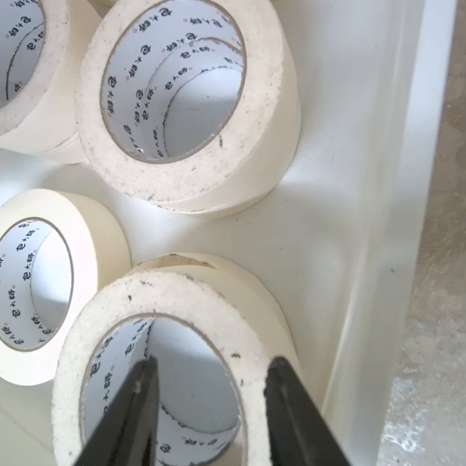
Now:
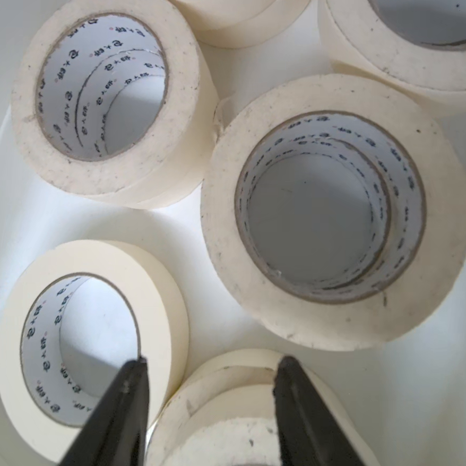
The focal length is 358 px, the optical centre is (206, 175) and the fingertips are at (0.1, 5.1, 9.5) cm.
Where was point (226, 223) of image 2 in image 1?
[95, 121]
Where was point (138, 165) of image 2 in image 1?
[29, 99]
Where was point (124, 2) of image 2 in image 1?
out of view
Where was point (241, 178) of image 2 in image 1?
[105, 82]
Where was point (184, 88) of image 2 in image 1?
[58, 25]
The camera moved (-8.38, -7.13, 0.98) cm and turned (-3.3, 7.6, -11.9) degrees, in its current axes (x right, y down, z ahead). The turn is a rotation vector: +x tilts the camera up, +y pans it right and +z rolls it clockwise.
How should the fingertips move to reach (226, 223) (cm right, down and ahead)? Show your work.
Same point in image 1: (95, 121)
Lens distortion: small
Without the rotation = (95, 121) rotated by (3.3, -7.6, 11.9) degrees = (56, 68)
Disparity in x = 56 - 226 = -170 px
Pixels from centre = 56 - 206 = -150 px
Depth = (focal length · move right - pixels from centre · move ahead) / disparity = (358 · (-8.38) - (-150) · 0.98) / (-170) = (-3000.04 - (-147)) / (-170) = -2853.04 / (-170) = 16.8 cm
Right of the camera ≈ 0.9 cm
Down from the camera ≈ 2.1 cm
Offset = (right, down, depth) - fingertips = (0.9, 2.1, 16.8) - (0.1, 5.1, 9.5) = (0.8, -3.0, 7.3) cm
If I closed now, would that point be between the fingertips? no
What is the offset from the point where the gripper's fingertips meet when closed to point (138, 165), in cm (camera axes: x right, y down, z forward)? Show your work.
Same point in image 1: (29, 99)
Lens distortion: small
Without the rotation = (29, 99) rotated by (3.3, -7.6, 11.9) degrees = (-14, 27)
Disparity in x = -14 - 138 = -152 px
Pixels from centre = -14 - 206 = -220 px
Depth = (focal length · move right - pixels from centre · move ahead) / disparity = (358 · (-8.38) - (-220) · 0.98) / (-152) = (-3000.04 - (-215.6)) / (-152) = -2784.44 / (-152) = 18.3 cm
Right of the camera = (x - centre x) · depth / focal length = (138 - 206) · 18.3 / 358 = -3.5 cm
Down from the camera = (y - centre y) · depth / focal length = (165 - 175) · 18.3 / 358 = -0.5 cm
Offset = (right, down, depth) - fingertips = (-3.5, -0.5, 18.3) - (0.1, 5.1, 9.5) = (-3.6, -5.6, 8.8) cm
If I closed now, would that point be between the fingertips? no
